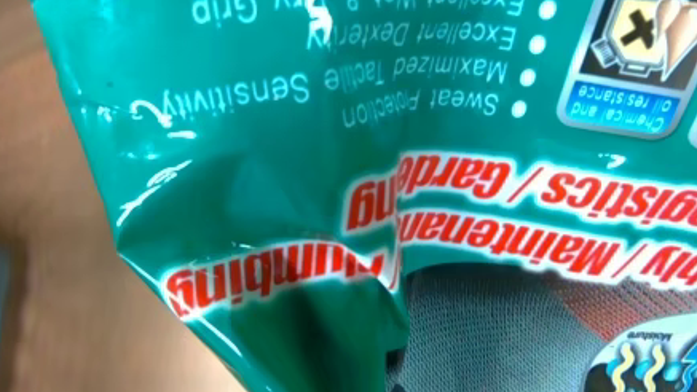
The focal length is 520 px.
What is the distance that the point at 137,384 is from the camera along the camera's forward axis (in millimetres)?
347

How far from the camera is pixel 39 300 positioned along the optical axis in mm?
424

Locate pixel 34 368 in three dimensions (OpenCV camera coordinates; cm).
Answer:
(-24.8, 13.7, 40.2)

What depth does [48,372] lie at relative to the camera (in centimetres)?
39.2

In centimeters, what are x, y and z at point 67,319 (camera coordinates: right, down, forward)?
(-21.9, 9.7, 40.0)

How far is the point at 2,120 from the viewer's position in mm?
540

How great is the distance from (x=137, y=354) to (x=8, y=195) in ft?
0.816

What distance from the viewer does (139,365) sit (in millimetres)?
351

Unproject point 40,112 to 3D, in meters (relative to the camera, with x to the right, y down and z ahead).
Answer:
(-0.300, -0.081, 0.509)

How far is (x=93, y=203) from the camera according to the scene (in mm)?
428

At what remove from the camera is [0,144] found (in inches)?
20.76

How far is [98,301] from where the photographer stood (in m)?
0.389

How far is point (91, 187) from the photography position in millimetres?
435
